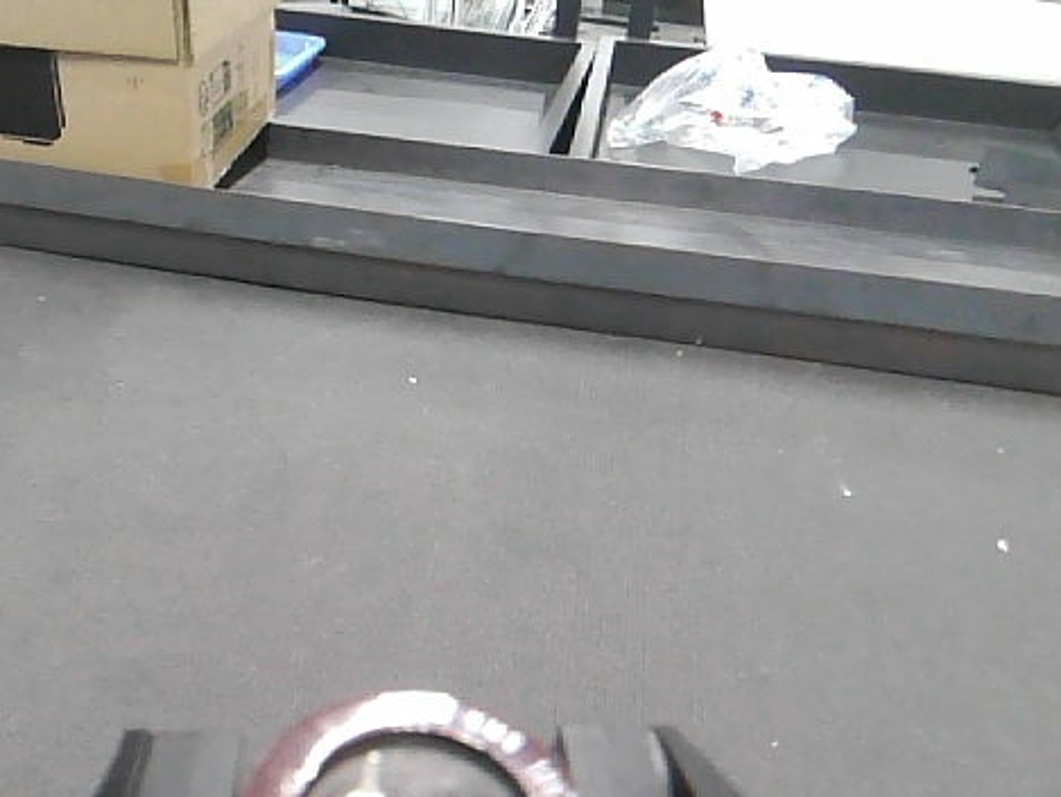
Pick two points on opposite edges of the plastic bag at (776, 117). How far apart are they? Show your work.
True size ≈ 27.9 cm
Edge pixels: (643, 91), (852, 133)
Apparent size = √((852 - 643)² + (133 - 91)²) = 213 px
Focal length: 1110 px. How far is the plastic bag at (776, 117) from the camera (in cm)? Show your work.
Distance = focal length · true size / apparent size = 1110 · 27.9 / 213 = 145.4 cm
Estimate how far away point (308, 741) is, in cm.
9.8
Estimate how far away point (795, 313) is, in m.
0.850
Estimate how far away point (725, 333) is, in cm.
87.0
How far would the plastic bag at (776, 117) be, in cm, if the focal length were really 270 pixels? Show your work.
Distance = focal length · true size / apparent size = 270 · 27.9 / 213 = 35.4 cm
